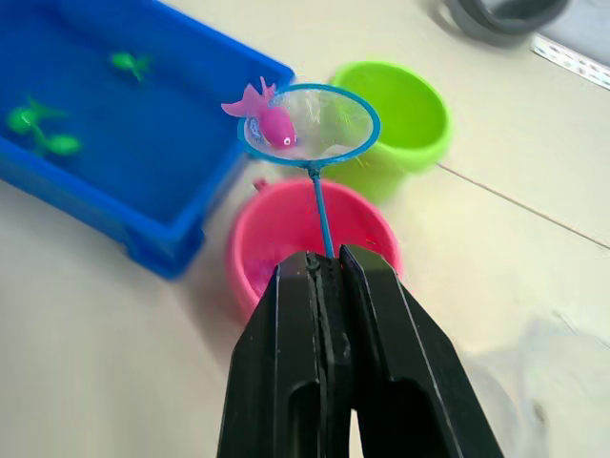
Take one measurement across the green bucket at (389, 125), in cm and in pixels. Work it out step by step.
Actual size: about 12.5 cm
Edge pixels: (382, 201), (395, 65)
Apparent size = sqrt((395 - 382)^2 + (201 - 65)^2) = 137 px
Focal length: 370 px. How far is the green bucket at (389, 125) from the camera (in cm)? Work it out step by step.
Distance from the camera = focal length * actual size / apparent size = 370 * 12.5 / 137 = 33.8 cm
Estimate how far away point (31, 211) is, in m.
0.275
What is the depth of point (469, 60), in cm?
54.2
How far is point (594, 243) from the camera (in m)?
0.409
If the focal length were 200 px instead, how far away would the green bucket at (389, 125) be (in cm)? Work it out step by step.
Distance from the camera = focal length * actual size / apparent size = 200 * 12.5 / 137 = 18.2 cm
